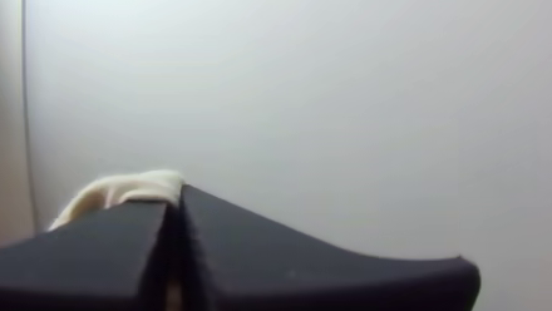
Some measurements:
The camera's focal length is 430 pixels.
Input: Find the depth of point (x=85, y=23).
Output: The camera is 1.025 meters from point (x=85, y=23).
Input: Does point (x=54, y=48) lie farther from the camera than point (x=410, y=109)?
Output: yes
Input: Point (x=62, y=99) — depth?
Output: That's 1.124 meters.
Input: Does point (x=464, y=42) lie farther from the camera than point (x=14, y=159)?
Output: no
Input: Give an estimate of the distance between point (x=464, y=42) and point (x=14, y=159).
Output: About 1.410 meters.
Input: What's the depth of point (x=457, y=105) in this frame?
Output: I'd estimate 0.673 meters.
Input: Q: distance between point (x=410, y=109) and point (x=85, y=23)?
Output: About 0.844 meters apart.
